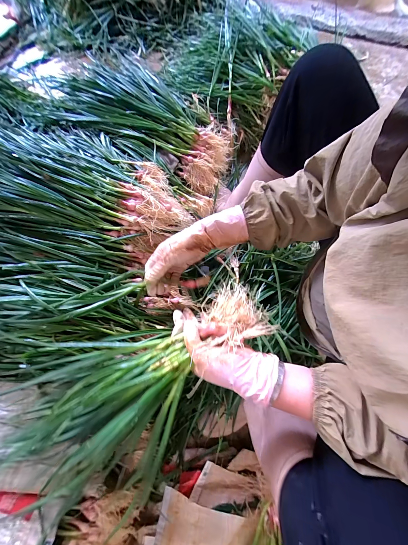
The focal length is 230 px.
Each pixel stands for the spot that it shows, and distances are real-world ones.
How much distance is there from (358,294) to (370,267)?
3.4cm

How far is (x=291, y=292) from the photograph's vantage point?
0.60 meters

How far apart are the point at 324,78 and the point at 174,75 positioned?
74.3 centimetres

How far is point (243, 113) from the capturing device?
82.2 cm

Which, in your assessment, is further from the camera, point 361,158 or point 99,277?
point 99,277

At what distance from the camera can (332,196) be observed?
314 millimetres

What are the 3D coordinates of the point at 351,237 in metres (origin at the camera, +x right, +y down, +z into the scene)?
(0.154, -0.037, 0.237)

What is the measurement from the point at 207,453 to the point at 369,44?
179.7cm

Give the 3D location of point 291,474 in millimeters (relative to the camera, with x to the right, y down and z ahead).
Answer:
(120, 277, 310)

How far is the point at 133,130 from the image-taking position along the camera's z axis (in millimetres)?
705

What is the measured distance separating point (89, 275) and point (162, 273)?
0.23 meters

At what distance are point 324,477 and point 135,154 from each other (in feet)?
2.67

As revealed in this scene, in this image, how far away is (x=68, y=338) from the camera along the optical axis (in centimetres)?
46.1

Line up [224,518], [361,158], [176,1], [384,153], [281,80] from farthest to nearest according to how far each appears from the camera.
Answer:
1. [176,1]
2. [281,80]
3. [224,518]
4. [361,158]
5. [384,153]

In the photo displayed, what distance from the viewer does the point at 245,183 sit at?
0.58 metres

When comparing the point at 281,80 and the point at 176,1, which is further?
the point at 176,1

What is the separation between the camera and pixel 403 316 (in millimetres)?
202

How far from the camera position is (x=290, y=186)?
349mm

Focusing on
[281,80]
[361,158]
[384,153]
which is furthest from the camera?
[281,80]

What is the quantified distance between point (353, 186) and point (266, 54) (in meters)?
0.79

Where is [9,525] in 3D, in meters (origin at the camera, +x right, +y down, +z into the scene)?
(-0.327, 0.425, 0.380)

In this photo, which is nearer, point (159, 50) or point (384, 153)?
point (384, 153)

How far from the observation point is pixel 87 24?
3.253 ft
